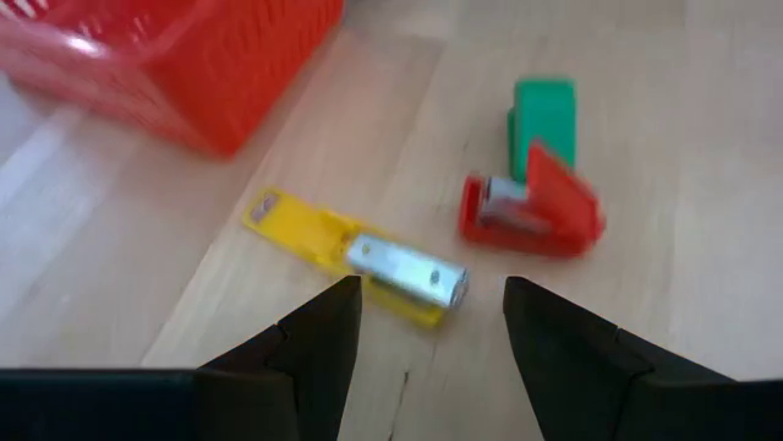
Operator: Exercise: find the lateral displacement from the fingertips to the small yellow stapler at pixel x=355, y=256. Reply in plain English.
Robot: The horizontal offset in the image from the tool tip to the small yellow stapler at pixel x=355, y=256 is 0.9 in to the left.
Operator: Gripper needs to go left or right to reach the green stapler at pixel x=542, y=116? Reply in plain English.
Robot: The green stapler at pixel x=542, y=116 lies to the gripper's right.
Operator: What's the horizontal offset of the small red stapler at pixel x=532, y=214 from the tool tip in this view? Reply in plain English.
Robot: Compared with the fingertips, the small red stapler at pixel x=532, y=214 sits off to the side by 1.1 in to the right.
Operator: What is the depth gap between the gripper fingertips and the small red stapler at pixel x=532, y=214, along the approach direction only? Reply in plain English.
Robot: In the pointing direction, the distance still to close between the jaws and the small red stapler at pixel x=532, y=214 is 0.2 in.
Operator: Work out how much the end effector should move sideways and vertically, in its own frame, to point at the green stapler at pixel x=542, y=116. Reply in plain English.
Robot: The sideways and vertical offset from the gripper's axis to the green stapler at pixel x=542, y=116 is 1.4 in to the right and 1.8 in up.
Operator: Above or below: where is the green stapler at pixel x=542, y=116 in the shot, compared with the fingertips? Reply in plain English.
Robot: In the shot, the green stapler at pixel x=542, y=116 is above the fingertips.
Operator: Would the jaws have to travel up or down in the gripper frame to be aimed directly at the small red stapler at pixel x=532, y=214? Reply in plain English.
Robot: To aim directly at the small red stapler at pixel x=532, y=214, the end effector must shift, in its own frame, up.
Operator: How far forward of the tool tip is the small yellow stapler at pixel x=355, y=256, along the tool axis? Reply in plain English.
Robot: Measured along the approach axis, the fingertips are short of the small yellow stapler at pixel x=355, y=256 by 0.5 in.
